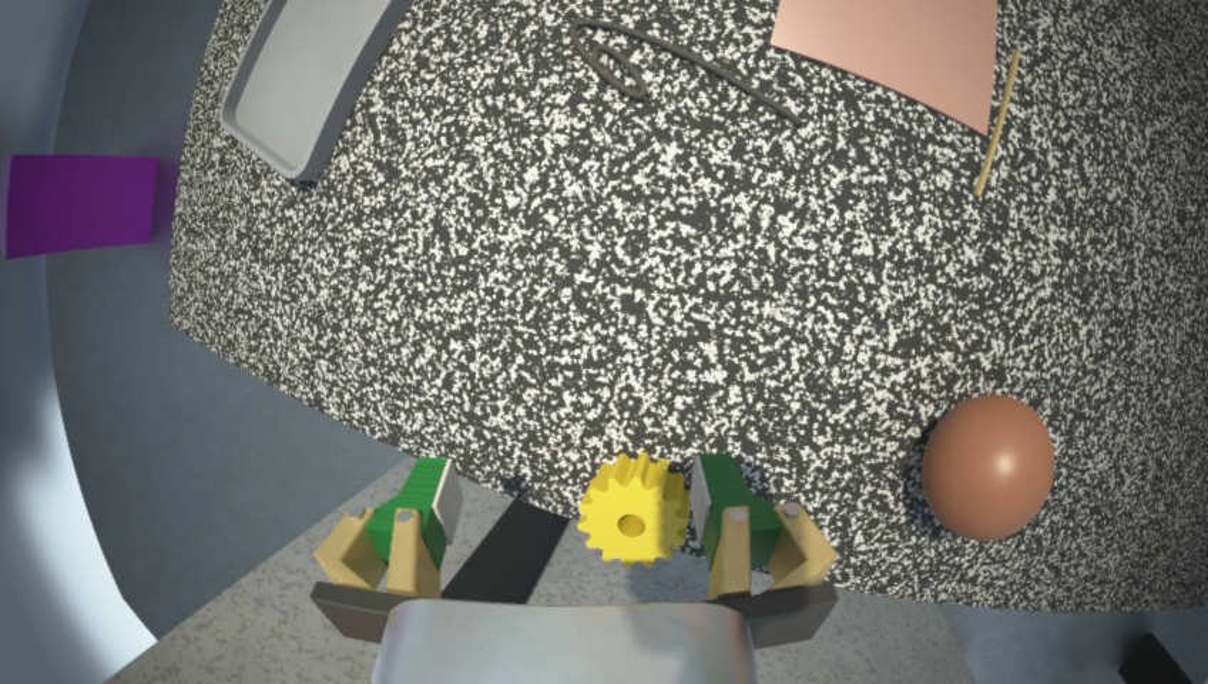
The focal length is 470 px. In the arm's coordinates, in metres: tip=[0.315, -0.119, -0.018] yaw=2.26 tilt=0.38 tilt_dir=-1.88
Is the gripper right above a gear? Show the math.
Gear: pixel (641, 502)
Where the gripper would land: (608, 420)
Gap right in the image ≈ 0.017 m
Gap up in the image ≈ -0.025 m
Image right, in the arm's axes = (cos(yaw), sin(yaw)) = (cos(2.26), sin(2.26)) = (-0.636, 0.772)
Image up, in the arm's axes = (-sin(yaw), cos(yaw)) = (-0.772, -0.636)
Move = gap right × image right + gap up × image up = 0.017 × (-0.636, 0.772) + (-0.025) × (-0.772, -0.636) = (0.008, 0.029) m
Goal = tip + move = (0.315, -0.119) + (0.008, 0.029) = (0.323, -0.090) m
Distance to move = √(0.008² + 0.029²) = 0.030 m
Lined up (within 0.02 m)? 0.030 ≥ 0.02, so no
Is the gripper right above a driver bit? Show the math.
Driver bit: pixel (997, 126)
Where the gripper would land: (608, 420)
Gap right in the image ≈ 0.166 m
Gap up in the image ≈ 0.126 m
Image right, in the arm's axes = (cos(yaw), sin(yaw)) = (cos(2.26), sin(2.26)) = (-0.636, 0.772)
Image up, in the arm's axes = (-sin(yaw), cos(yaw)) = (-0.772, -0.636)
Move = gap right × image right + gap up × image up = 0.166 × (-0.636, 0.772) + 0.126 × (-0.772, -0.636) = (-0.203, 0.048) m
Goal = tip + move = (0.315, -0.119) + (-0.203, 0.048) = (0.112, -0.071) m
Distance to move = √((-0.203)² + 0.048²) = 0.209 m
Lined up (within 0.02 m)? 0.209 ≥ 0.02, so no
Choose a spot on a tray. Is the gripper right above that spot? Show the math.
Tray: pixel (305, 77)
Where the gripper would land: (608, 420)
Gap right in the image ≈ -0.160 m
Gap up in the image ≈ 0.174 m
Image right, in the arm's axes = (cos(yaw), sin(yaw)) = (cos(2.26), sin(2.26)) = (-0.636, 0.772)
Image up, in the arm's axes = (-sin(yaw), cos(yaw)) = (-0.772, -0.636)
Move = gap right × image right + gap up × image up = -0.160 × (-0.636, 0.772) + 0.174 × (-0.772, -0.636) = (-0.033, -0.234) m
Goal = tip + move = (0.315, -0.119) + (-0.033, -0.234) = (0.282, -0.353) m
Distance to move = √((-0.033)² + (-0.234)²) = 0.236 m
Lined up (within 0.02 m)? 0.236 ≥ 0.02, so no
